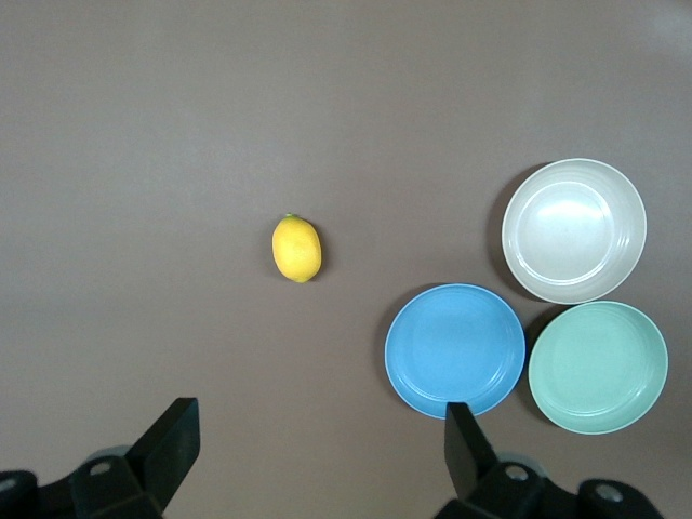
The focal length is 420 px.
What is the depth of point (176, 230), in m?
0.589
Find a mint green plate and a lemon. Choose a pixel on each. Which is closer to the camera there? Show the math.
Mint green plate: at (599, 359), depth: about 60.4 cm
Lemon: at (296, 248), depth: about 52.7 cm
Depths: 52.7 < 60.4
Closer: lemon
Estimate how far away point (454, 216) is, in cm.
58.6
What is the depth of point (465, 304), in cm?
59.3
